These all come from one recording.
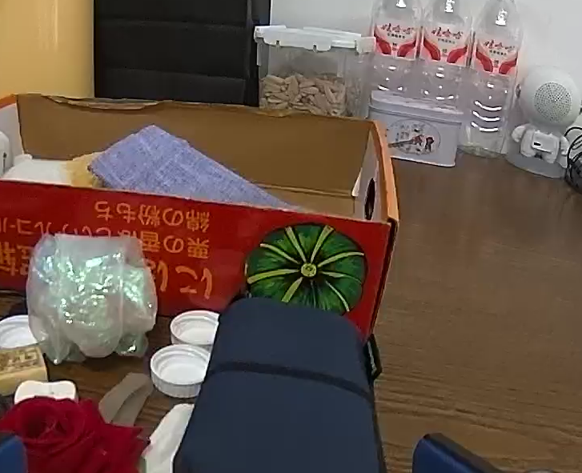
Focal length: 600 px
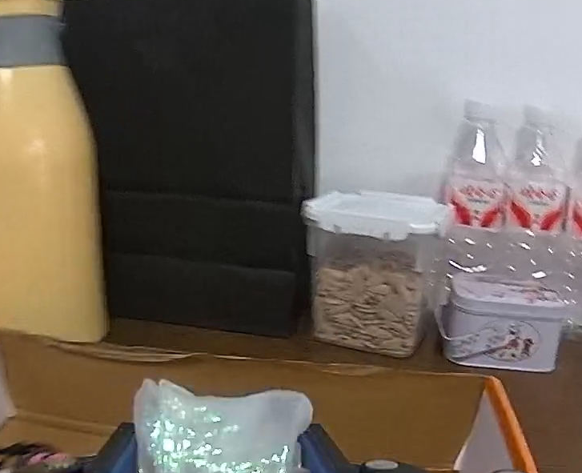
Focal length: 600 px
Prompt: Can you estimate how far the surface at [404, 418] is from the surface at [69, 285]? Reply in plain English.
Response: My estimate is 30 cm.

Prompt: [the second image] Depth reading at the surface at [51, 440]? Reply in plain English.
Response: Roughly 36 cm from the viewpoint.

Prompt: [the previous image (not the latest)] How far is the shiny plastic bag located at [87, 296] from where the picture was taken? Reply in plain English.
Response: The camera is 24 cm from the shiny plastic bag located at [87, 296].

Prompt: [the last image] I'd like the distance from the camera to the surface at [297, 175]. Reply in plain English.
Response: Somewhere near 52 cm.

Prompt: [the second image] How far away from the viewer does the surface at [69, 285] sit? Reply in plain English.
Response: Depth: 48 cm.

